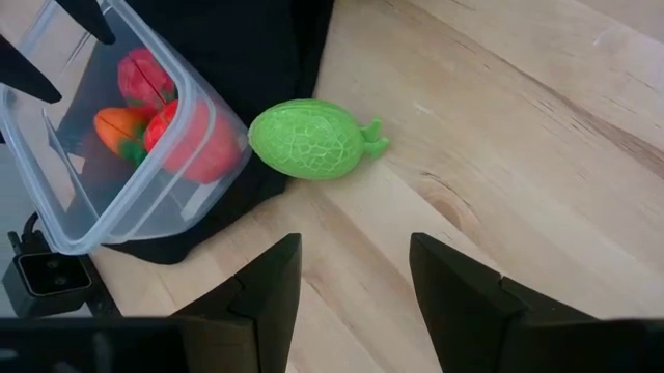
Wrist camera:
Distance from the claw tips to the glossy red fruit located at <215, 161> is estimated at five inches.
